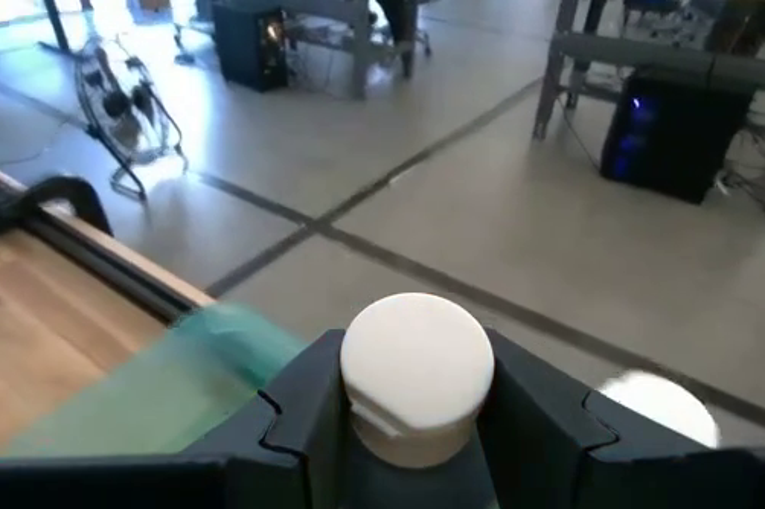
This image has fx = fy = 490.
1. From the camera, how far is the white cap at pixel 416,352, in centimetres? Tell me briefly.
The white cap at pixel 416,352 has a depth from the camera of 8.4 centimetres.
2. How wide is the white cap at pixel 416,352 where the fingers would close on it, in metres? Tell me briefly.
Edge to edge, the white cap at pixel 416,352 spans 0.025 metres.
